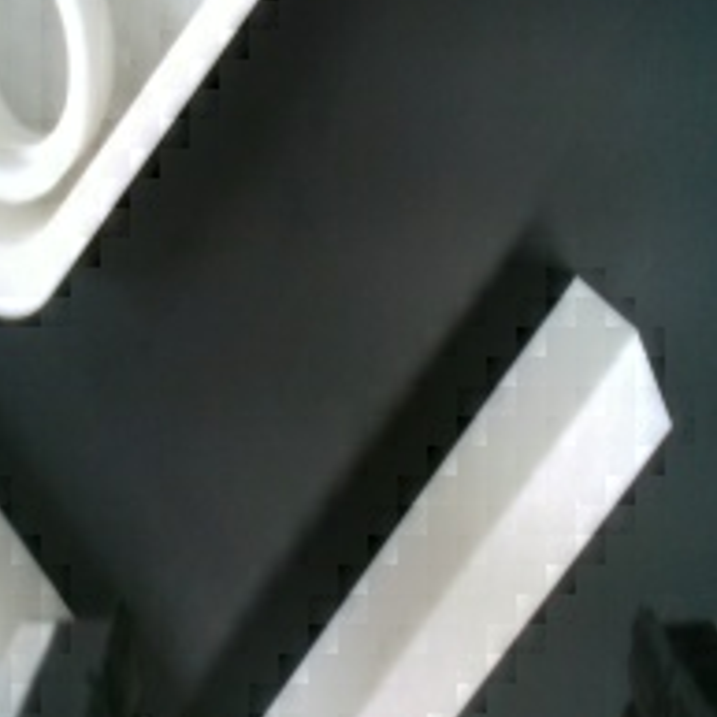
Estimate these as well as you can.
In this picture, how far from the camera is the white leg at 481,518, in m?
about 0.162 metres
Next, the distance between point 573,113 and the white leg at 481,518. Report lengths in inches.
about 2.7 inches
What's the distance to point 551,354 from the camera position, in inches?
about 6.7 inches
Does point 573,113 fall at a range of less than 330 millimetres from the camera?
yep
